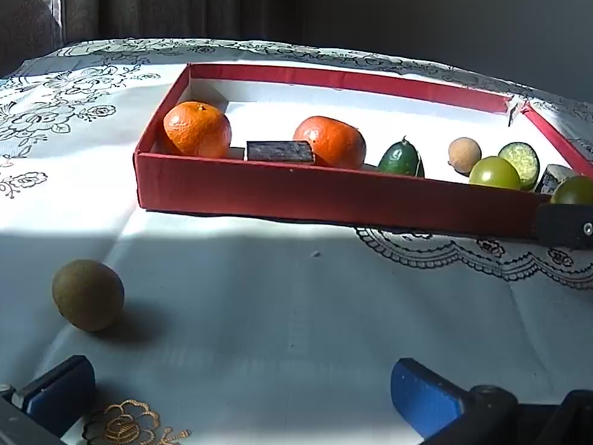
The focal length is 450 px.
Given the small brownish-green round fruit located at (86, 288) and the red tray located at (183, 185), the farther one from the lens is the red tray.
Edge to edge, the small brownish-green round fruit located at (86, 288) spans 2.9 cm.
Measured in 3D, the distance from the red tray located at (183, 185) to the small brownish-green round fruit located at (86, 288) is 8.7 cm.
